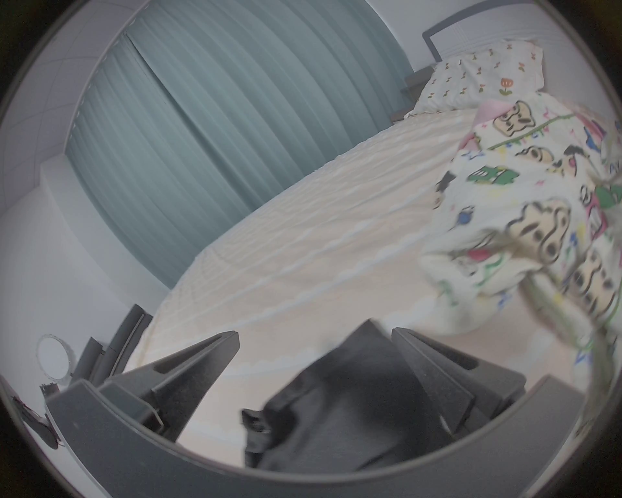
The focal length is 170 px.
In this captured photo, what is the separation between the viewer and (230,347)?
0.078 meters

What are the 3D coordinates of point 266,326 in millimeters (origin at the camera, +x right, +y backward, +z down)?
(-56, -201, 98)

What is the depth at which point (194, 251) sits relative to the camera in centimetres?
153.9

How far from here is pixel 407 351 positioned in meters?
0.071

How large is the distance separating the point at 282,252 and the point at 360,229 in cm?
16.2

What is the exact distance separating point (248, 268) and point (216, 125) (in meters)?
1.199

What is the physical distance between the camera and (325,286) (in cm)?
19.8

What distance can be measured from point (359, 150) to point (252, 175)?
0.820 m

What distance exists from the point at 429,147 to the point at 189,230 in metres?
1.819

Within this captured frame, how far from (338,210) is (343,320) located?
229 mm

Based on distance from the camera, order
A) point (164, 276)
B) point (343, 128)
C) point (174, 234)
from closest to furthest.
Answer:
point (343, 128)
point (174, 234)
point (164, 276)

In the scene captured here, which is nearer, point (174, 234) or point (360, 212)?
point (360, 212)

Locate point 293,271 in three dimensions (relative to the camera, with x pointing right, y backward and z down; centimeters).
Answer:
(-2.6, -25.8, 3.4)

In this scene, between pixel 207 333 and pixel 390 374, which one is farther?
pixel 207 333

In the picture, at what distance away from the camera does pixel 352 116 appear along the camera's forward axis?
94.2cm

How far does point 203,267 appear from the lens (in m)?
0.684

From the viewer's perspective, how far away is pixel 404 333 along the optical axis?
7.9cm

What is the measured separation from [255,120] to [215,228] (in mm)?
951

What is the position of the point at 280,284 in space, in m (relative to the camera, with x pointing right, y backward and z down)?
(-0.046, -0.253, 0.054)

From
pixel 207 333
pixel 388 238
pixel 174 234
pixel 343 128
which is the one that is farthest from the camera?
pixel 174 234

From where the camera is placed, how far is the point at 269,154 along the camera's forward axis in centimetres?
107.2

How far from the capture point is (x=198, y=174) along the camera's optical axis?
1.114 metres

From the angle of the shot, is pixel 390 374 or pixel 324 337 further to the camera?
pixel 324 337
